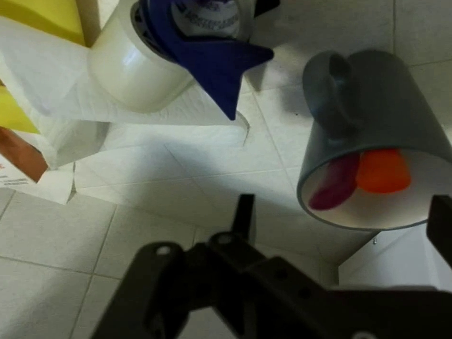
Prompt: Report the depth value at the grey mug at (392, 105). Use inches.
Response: It's about 7.4 in away.

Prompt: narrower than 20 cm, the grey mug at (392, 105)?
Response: Yes

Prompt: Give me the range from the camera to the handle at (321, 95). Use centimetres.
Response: It's roughly 16.9 cm from the lens.

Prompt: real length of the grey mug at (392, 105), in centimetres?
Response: Somewhere around 11.9 cm.

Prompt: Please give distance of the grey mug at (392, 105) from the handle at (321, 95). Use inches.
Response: Just about 1.8 in.

